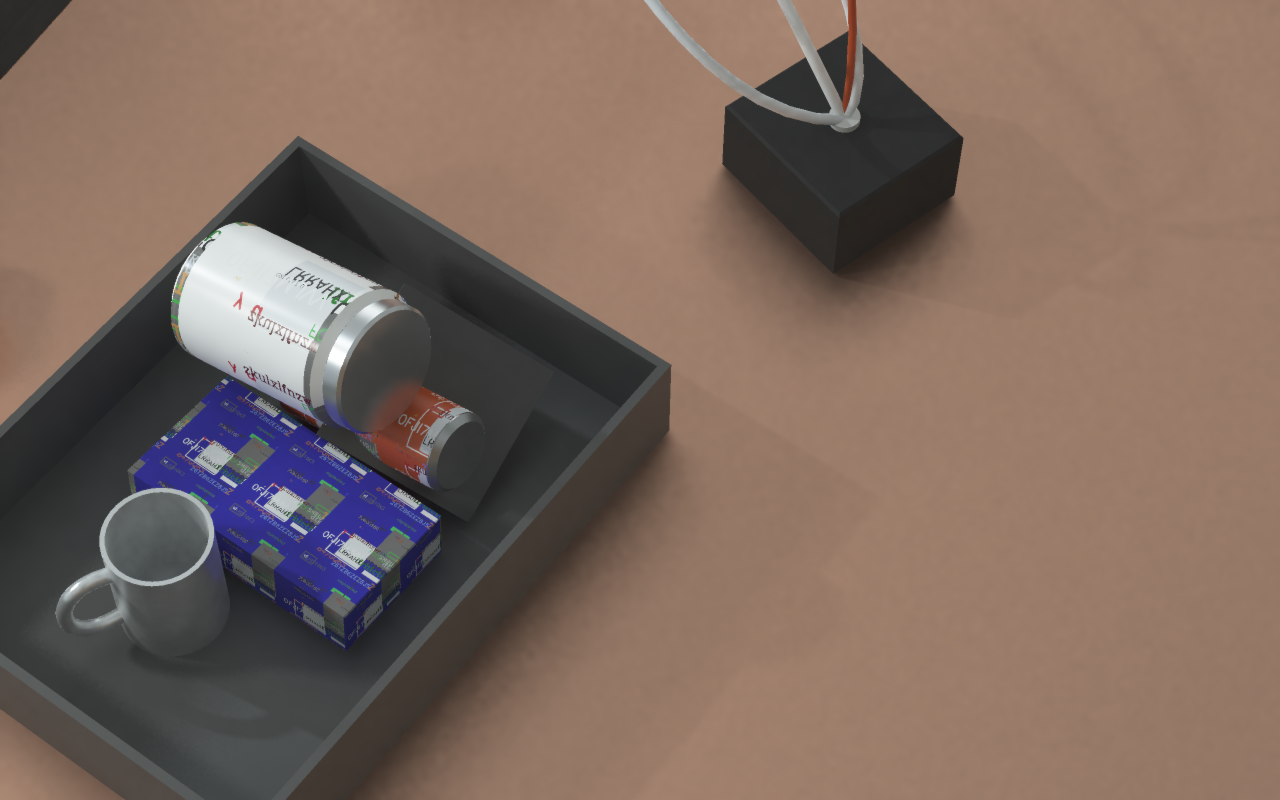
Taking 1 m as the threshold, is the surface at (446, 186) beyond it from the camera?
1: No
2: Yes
2
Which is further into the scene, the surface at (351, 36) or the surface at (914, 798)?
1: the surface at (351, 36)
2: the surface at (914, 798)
1
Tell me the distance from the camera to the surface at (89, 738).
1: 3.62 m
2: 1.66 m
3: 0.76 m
2
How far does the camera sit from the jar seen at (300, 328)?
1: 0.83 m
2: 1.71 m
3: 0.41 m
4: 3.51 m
2
